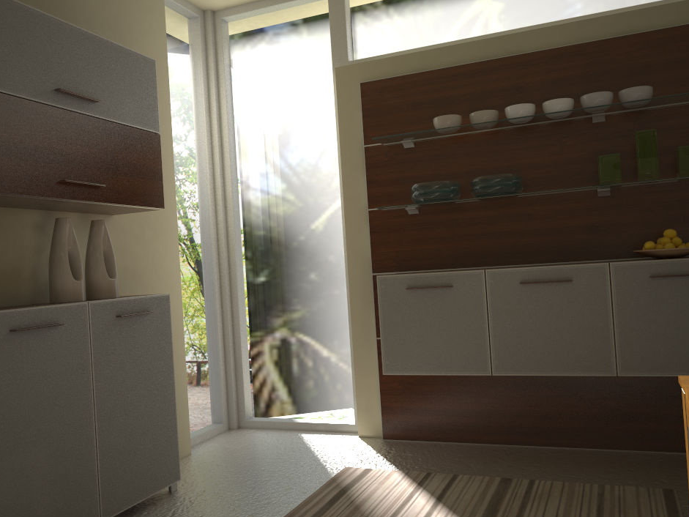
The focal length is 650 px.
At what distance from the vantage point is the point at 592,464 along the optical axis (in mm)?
3370

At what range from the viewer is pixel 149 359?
318 cm

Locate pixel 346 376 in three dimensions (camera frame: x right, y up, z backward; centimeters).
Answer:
(1, -78, -434)

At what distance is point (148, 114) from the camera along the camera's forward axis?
3290 mm

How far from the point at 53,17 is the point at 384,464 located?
273cm

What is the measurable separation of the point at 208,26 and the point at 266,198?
131cm

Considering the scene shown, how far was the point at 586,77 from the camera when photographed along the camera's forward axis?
3615mm

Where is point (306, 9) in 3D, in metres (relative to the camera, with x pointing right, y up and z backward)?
(-0.26, 1.69, -4.42)

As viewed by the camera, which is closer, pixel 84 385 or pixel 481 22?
pixel 84 385

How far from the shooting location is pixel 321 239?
439cm

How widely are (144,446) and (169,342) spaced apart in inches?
20.7

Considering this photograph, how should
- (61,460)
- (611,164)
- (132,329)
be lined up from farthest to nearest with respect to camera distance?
(611,164) > (132,329) > (61,460)

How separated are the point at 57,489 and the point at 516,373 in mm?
2249

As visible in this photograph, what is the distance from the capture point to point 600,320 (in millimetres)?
3283

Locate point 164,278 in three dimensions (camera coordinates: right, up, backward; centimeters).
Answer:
(-108, -12, -387)

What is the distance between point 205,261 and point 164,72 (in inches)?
50.1

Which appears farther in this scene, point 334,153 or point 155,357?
point 334,153

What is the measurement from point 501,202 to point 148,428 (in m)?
2.29

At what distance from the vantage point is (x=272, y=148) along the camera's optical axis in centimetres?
452

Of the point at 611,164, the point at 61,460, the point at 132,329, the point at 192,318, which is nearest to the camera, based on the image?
the point at 61,460

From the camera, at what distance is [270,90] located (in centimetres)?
452

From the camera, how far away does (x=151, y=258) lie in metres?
3.78

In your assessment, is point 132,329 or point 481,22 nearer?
point 132,329
